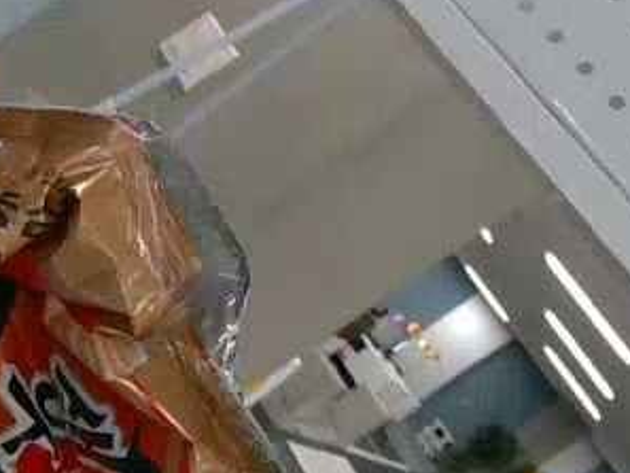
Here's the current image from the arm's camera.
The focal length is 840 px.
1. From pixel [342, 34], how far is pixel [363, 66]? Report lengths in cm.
Approx. 8 cm
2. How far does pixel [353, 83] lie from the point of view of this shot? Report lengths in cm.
Approx. 144 cm
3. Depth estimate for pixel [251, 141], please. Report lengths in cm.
Approx. 146 cm
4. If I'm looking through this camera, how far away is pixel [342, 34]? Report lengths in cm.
Approx. 148 cm
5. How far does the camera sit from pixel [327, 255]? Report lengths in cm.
Approx. 168 cm
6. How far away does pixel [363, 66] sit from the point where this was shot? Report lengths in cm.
Approx. 145 cm
